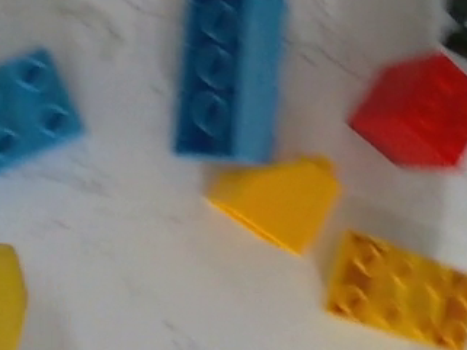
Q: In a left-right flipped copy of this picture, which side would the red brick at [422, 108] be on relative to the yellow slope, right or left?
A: left
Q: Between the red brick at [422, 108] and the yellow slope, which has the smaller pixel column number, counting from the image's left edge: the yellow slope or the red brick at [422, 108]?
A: the yellow slope
